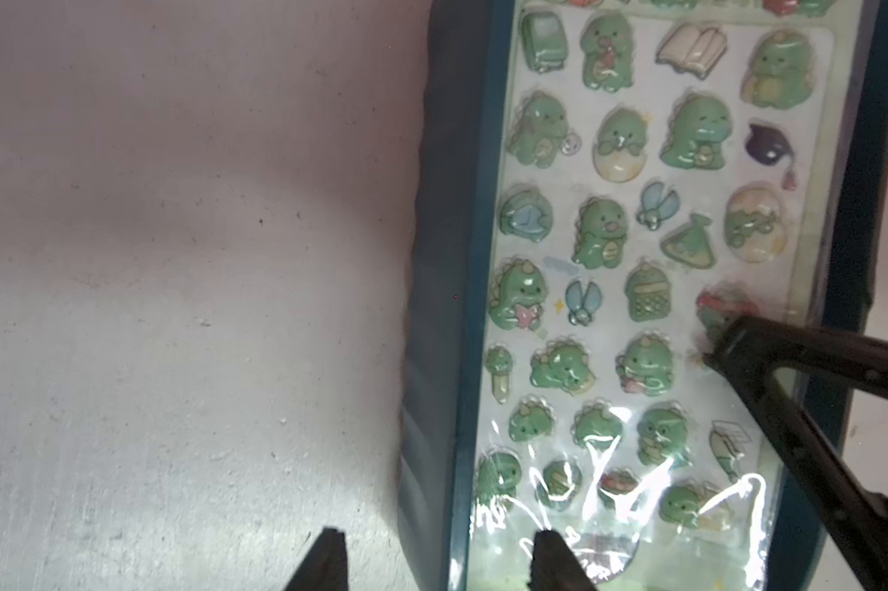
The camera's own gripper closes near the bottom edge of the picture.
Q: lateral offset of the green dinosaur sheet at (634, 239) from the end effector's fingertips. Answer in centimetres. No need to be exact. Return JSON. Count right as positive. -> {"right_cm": 6}
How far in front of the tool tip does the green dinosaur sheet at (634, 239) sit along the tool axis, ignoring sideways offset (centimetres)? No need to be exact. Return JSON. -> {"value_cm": 8}
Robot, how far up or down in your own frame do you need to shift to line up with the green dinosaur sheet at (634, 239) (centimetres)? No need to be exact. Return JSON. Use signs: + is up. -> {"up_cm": 3}
